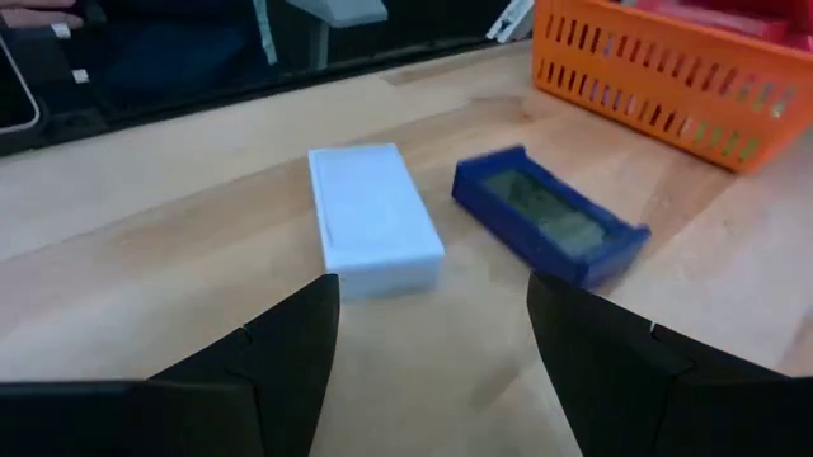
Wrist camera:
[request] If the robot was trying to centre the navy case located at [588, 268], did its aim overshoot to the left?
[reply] Yes
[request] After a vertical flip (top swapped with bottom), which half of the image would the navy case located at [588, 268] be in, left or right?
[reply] Right
